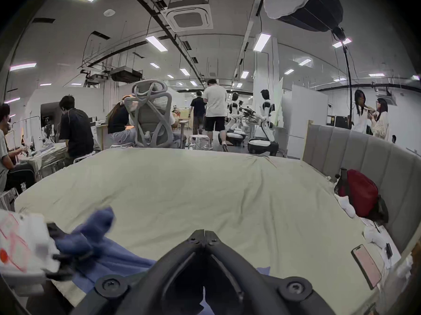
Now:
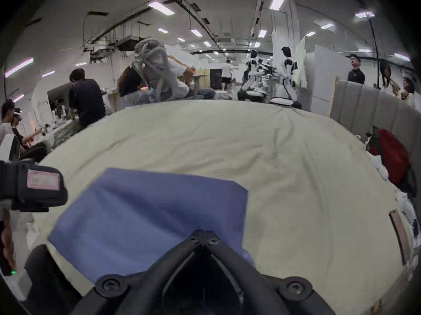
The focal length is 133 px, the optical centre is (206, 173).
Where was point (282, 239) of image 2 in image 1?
hidden
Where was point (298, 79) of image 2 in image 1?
[275, 120]
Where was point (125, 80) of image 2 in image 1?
[115, 116]
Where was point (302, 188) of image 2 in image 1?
[259, 248]
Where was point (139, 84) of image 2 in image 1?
[126, 123]
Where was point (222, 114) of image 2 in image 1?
[200, 172]
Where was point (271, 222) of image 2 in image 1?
hidden
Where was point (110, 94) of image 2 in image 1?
[99, 127]
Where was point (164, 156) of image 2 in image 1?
[153, 220]
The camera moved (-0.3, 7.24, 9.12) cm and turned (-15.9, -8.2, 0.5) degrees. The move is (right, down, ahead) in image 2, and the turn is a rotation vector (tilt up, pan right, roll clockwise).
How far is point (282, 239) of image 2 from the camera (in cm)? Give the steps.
Match in image 1: hidden, so can't triangulate
Depth by eye ≈ 13.4 cm
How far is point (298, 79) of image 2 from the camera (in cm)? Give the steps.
Match in image 1: (275, 120)
Lens distortion: too large to triangulate
Depth by eye ≈ 204.3 cm
